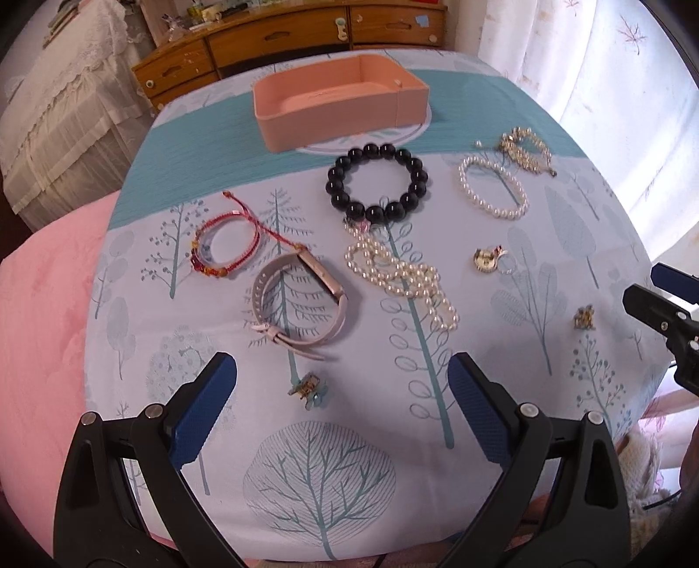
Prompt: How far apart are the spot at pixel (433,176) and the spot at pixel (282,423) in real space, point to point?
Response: 23.0 cm

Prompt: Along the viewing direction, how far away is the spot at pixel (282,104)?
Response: 29.6 cm

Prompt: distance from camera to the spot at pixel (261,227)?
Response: 20.8 cm

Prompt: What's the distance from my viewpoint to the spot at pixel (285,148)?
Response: 24.7 cm

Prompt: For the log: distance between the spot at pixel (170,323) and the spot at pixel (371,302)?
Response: 15.8 cm

